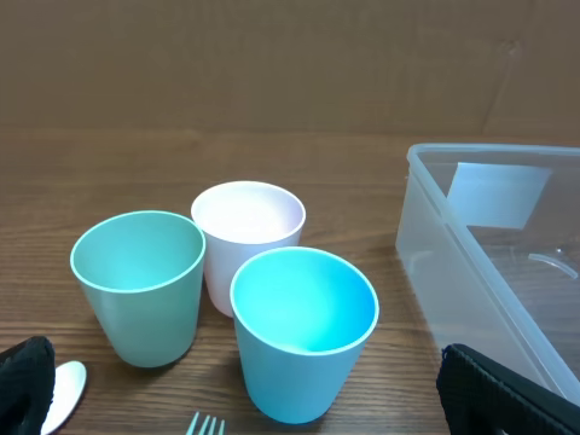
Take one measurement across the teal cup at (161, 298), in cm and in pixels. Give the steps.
Actual size ≈ 9.9 cm
Endpoints: (119, 216), (188, 348)
Apparent size = √((188 - 119)² + (348 - 216)²) = 149 px
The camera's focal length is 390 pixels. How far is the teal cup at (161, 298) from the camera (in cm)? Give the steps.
Depth = focal length × actual size / apparent size = 390 × 9.9 / 149 = 25.9 cm
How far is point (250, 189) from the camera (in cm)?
30.1
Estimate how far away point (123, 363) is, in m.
0.26
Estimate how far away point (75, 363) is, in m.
0.26
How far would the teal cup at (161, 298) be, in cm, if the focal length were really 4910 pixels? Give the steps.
Depth = focal length × actual size / apparent size = 4910 × 9.9 / 149 = 326.2 cm
